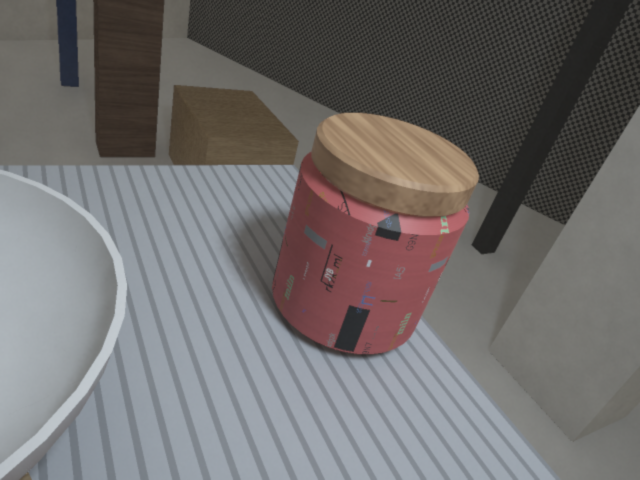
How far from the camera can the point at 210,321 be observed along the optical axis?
233 mm

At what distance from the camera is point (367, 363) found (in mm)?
235

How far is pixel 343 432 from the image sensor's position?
20.0 centimetres

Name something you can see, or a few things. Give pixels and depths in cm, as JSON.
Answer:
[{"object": "jar", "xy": [370, 231], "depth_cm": 19.3}]

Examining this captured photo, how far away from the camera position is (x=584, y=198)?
1111 mm

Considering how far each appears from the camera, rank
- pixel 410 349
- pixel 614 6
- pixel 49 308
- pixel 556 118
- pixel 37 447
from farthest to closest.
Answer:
1. pixel 556 118
2. pixel 614 6
3. pixel 410 349
4. pixel 49 308
5. pixel 37 447

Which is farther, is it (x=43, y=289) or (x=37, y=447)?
(x=43, y=289)

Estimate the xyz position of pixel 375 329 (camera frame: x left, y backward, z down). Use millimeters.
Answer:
(-25, -223, 41)

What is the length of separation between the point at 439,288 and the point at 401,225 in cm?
145.7

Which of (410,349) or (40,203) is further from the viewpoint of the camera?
(410,349)

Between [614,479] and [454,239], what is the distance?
1243 millimetres

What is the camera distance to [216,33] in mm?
3170

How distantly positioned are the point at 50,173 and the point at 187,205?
0.283ft

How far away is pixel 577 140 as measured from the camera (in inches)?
83.34

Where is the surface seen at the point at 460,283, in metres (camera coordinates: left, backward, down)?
(-0.478, -1.649, 0.148)

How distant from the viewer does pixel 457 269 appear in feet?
5.635

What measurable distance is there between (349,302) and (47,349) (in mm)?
120

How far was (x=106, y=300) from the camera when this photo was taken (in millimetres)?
175
